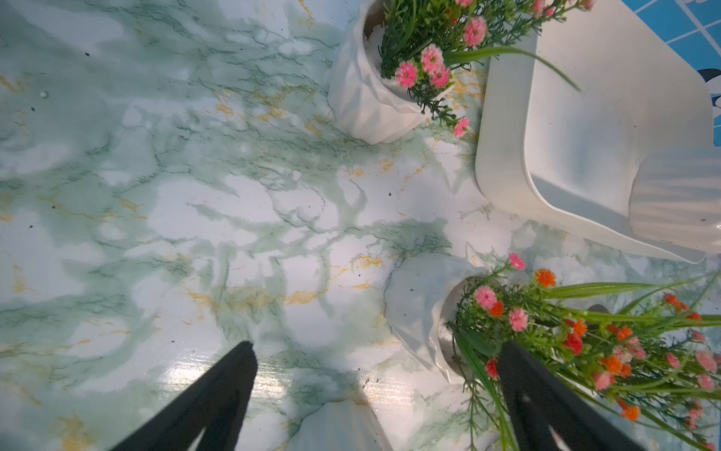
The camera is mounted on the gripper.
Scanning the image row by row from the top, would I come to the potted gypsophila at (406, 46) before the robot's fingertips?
yes

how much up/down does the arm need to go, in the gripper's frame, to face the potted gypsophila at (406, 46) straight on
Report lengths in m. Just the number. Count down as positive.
-0.103

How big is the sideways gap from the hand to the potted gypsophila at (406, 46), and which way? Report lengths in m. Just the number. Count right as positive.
0.020

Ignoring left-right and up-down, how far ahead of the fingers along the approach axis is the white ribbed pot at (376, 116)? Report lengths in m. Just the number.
0.145

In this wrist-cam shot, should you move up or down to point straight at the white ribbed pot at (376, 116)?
up

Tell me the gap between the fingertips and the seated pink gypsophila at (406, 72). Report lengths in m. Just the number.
0.114

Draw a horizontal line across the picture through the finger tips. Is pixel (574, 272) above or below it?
above

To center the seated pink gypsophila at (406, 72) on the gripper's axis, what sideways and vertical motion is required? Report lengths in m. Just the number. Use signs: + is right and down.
(0.016, -0.089)

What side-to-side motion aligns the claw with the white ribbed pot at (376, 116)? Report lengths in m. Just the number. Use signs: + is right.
0.003

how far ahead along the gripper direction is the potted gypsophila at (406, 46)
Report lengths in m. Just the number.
0.114

